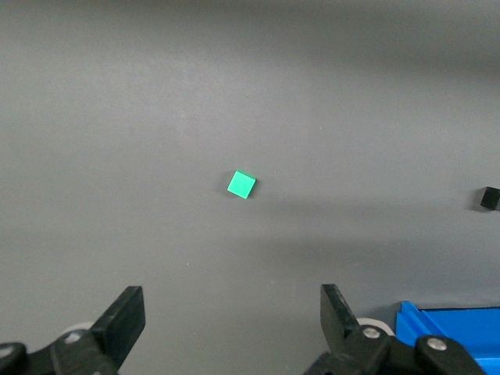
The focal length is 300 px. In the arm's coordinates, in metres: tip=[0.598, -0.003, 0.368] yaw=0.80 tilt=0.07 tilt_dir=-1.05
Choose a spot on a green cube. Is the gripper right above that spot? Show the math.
Green cube: at (241, 184)
Going straight down, the gripper lands at: (250, 194)
Offset right in the image ≈ -0.014 m
Offset up in the image ≈ 0.021 m
Image right, in the arm's axes = (cos(yaw), sin(yaw)) = (cos(0.80), sin(0.80)) = (0.697, 0.717)
Image up, in the arm's axes = (-sin(yaw), cos(yaw)) = (-0.717, 0.697)
Move = offset right × image right + offset up × image up = -0.014 × (0.697, 0.717) + 0.021 × (-0.717, 0.697) = (-0.025, 0.005) m
New position = tip + move = (0.598, -0.003) + (-0.025, 0.005) = (0.573, 0.002) m
Distance to move = √((-0.025)² + 0.005²) = 0.025 m
Lined up (within 0.02 m)? 0.025 ≥ 0.02, so no
